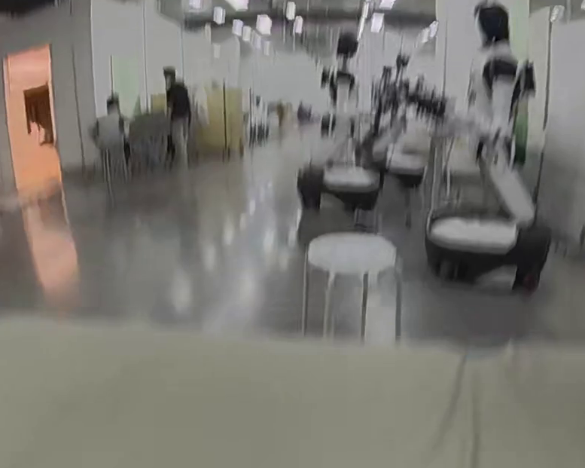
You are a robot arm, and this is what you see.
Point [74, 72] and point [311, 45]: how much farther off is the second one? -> 97 cm
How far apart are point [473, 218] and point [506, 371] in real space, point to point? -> 171 cm
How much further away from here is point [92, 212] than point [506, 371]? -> 374 cm
